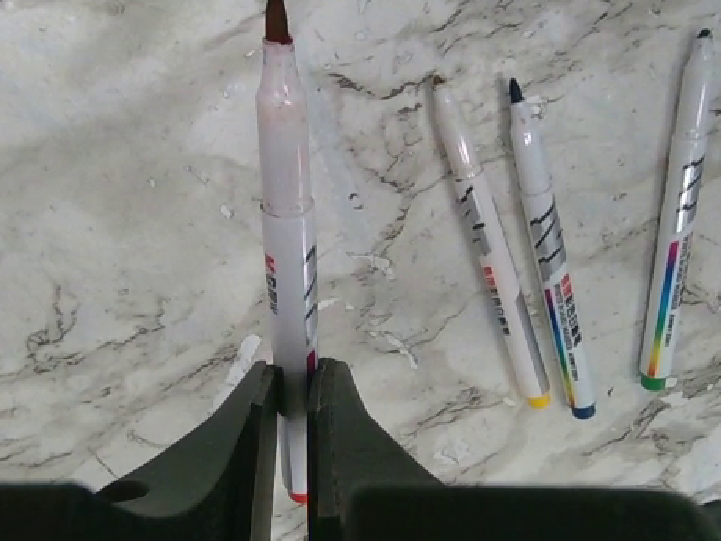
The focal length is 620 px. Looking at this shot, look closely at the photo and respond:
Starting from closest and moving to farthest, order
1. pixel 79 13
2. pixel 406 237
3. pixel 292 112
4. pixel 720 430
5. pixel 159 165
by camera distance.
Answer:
pixel 292 112 < pixel 79 13 < pixel 159 165 < pixel 406 237 < pixel 720 430

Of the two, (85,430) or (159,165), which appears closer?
(159,165)

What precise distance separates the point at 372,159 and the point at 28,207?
10.4 centimetres

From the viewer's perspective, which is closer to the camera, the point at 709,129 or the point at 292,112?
the point at 292,112

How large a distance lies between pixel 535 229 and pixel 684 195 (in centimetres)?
4.9

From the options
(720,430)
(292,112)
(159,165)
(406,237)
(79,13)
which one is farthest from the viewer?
(720,430)

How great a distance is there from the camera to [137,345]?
0.20 m

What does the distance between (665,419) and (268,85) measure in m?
0.23

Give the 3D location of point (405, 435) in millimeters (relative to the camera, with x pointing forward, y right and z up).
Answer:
(242, 17, -65)

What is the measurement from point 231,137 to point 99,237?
0.05 metres

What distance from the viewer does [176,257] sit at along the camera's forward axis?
193 mm

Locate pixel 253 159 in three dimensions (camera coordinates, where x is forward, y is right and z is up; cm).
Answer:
(18.4, -3.2, 3.3)

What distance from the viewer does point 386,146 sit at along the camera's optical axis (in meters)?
0.19

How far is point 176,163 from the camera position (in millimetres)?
180

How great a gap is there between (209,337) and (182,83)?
83mm

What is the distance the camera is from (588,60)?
189 millimetres

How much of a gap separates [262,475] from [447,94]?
12.1 centimetres

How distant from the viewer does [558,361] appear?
0.23 metres

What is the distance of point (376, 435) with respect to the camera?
0.10m

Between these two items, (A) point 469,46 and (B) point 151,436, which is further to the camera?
(B) point 151,436

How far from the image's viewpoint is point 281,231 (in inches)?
4.53

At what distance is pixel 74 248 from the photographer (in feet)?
0.61

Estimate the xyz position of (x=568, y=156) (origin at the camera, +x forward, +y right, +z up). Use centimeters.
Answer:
(20.1, 6.6, 3.6)
